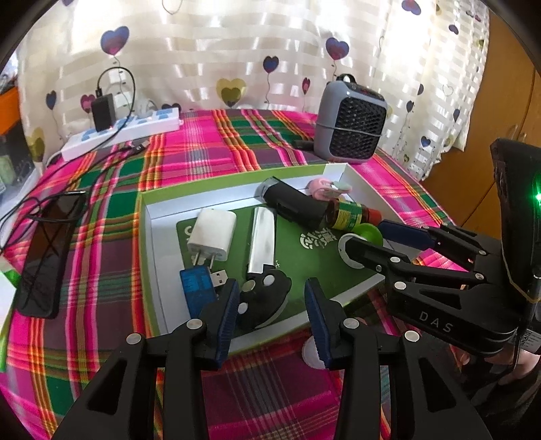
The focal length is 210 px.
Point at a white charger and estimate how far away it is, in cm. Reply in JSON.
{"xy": [211, 237], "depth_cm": 15.7}
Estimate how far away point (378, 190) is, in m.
0.283
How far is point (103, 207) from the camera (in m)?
0.180
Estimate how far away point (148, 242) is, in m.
0.151
